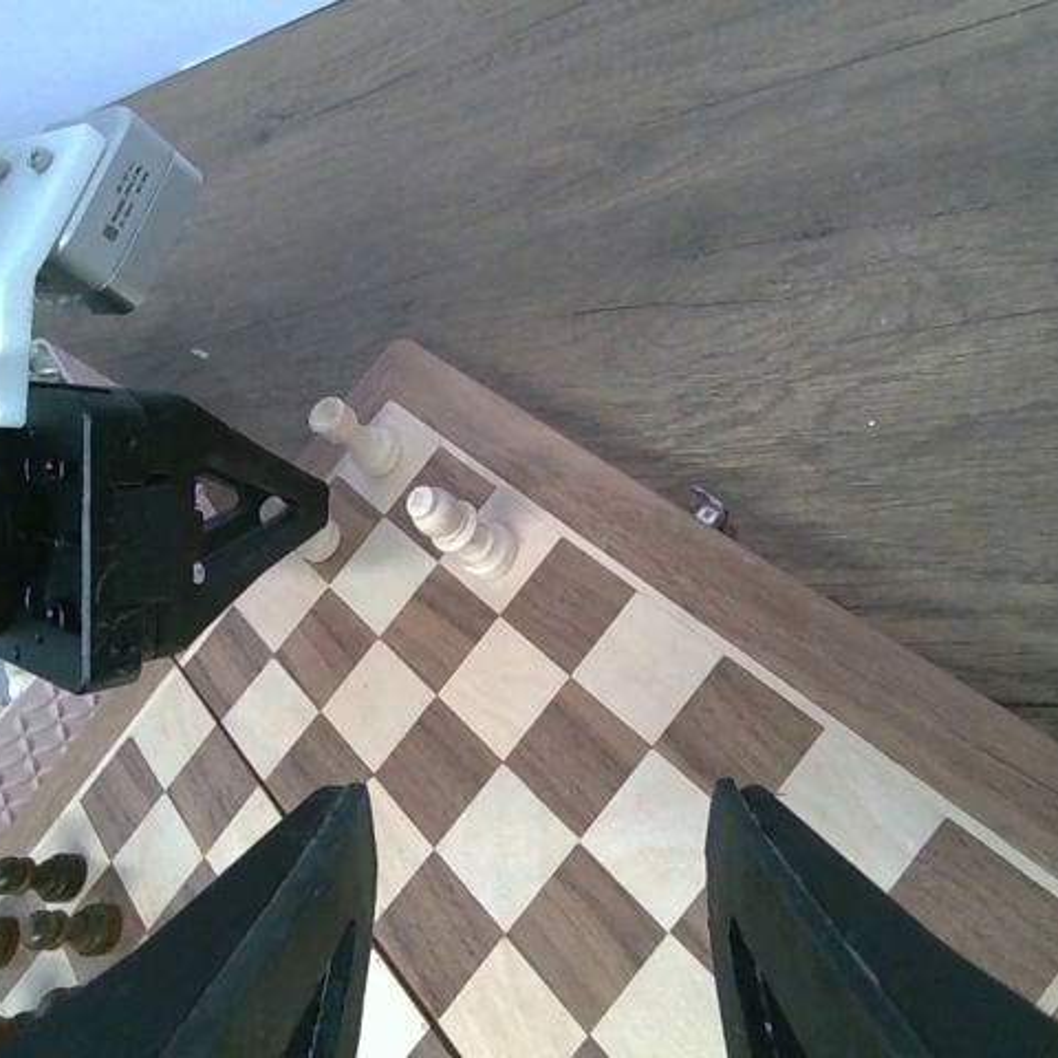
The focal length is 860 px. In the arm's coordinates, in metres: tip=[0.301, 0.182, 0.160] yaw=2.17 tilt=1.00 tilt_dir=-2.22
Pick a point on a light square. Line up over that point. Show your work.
Light square: at (649, 662)
Where the gripper would land: (804, 915)
Gap right in the image ≈ -0.026 m
Gap up in the image ≈ 0.061 m
Image right, in the arm's axes = (cos(yaw), sin(yaw)) = (cos(2.17), sin(2.17)) = (-0.564, 0.826)
Image up, in the arm's axes = (-sin(yaw), cos(yaw)) = (-0.826, -0.564)
Move = gap right × image right + gap up × image up = -0.026 × (-0.564, 0.826) + 0.061 × (-0.826, -0.564) = (-0.036, -0.056) m
Goal = tip + move = (0.301, 0.182) + (-0.036, -0.056) = (0.265, 0.126) m
Length of the move = √((-0.036)² + (-0.056)²) = 0.067 m
Lined up before the move (within 0.02 m)? 0.067 ≥ 0.02, so no
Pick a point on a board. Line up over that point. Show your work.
Board: at (541, 721)
Where the gripper would land: (804, 915)
Gap right in the image ≈ -0.057 m
Gap up in the image ≈ 0.049 m
Image right, in the arm's axes = (cos(yaw), sin(yaw)) = (cos(2.17), sin(2.17)) = (-0.564, 0.826)
Image up, in the arm's axes = (-sin(yaw), cos(yaw)) = (-0.826, -0.564)
Move = gap right × image right + gap up × image up = -0.057 × (-0.564, 0.826) + 0.049 × (-0.826, -0.564) = (-0.008, -0.075) m
Goal = tip + move = (0.301, 0.182) + (-0.008, -0.075) = (0.293, 0.107) m
Length of the move = √((-0.008)² + (-0.075)²) = 0.075 m
Lined up before the move (within 0.02 m)? 0.075 ≥ 0.02, so no
